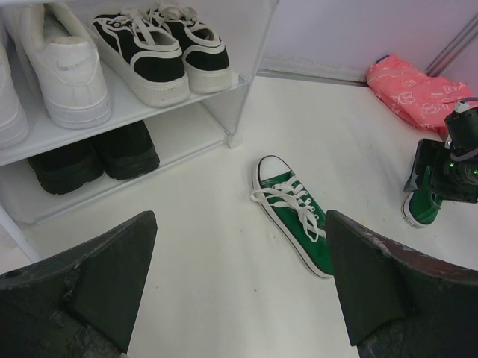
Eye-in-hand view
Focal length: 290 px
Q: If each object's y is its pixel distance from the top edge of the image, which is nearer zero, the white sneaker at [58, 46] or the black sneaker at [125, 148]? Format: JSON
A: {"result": "the white sneaker"}
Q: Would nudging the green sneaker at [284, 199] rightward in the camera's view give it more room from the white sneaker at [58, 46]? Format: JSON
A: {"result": "yes"}
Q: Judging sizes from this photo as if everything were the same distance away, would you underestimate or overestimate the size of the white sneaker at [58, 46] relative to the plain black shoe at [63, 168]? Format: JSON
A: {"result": "overestimate"}
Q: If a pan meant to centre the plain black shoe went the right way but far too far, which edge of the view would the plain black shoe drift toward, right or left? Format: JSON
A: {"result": "right"}
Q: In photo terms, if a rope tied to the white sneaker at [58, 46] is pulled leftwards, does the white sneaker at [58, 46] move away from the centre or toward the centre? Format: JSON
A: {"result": "away from the centre"}
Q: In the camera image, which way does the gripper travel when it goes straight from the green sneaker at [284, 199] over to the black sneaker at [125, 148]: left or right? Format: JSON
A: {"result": "left"}
